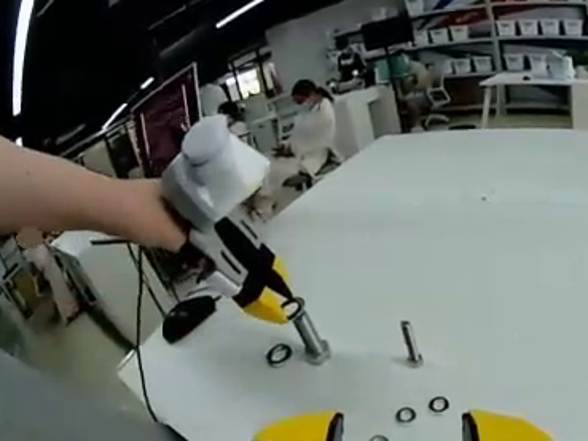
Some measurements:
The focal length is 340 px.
Does the gap between the lens and the thin stud at pixel (411,344) exceed 0.5 m? Format: JSON
Answer:
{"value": false}
Camera distance of the loose large washer at pixel (281,352)? Measure in metres. Format: JSON
Answer:
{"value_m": 0.407}
From the camera, how far is the thick stud at pixel (311,338)? Measure in metres. Format: JSON
Answer:
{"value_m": 0.358}
Given the spot at (580,323) and the spot at (426,167), return the one closer to the camera. Format: JSON
Answer:
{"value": "spot at (580,323)"}
How far back from the lens is the spot at (169,355)? Measure in metres. Format: JSON
Answer:
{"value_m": 0.492}
Does the spot at (477,16) sit beyond the 3.1 m mark from the camera? Format: JSON
Answer:
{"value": true}
